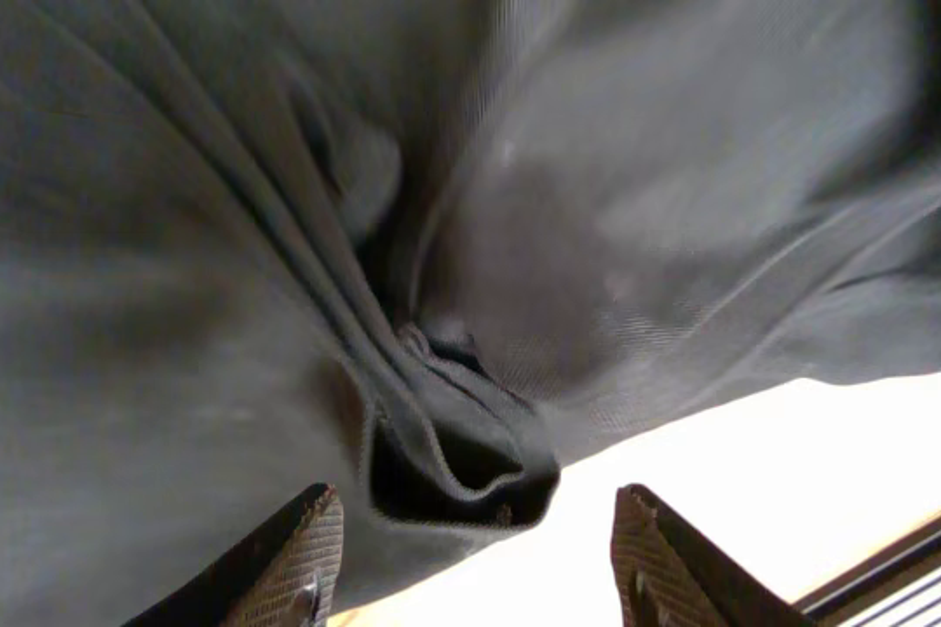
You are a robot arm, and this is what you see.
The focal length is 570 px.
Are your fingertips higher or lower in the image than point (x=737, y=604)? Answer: higher
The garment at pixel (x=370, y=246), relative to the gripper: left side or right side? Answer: left
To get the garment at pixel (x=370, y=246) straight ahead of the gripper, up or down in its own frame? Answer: up
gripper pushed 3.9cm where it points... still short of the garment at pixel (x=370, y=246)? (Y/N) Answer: Y
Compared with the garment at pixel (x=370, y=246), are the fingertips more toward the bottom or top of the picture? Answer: bottom
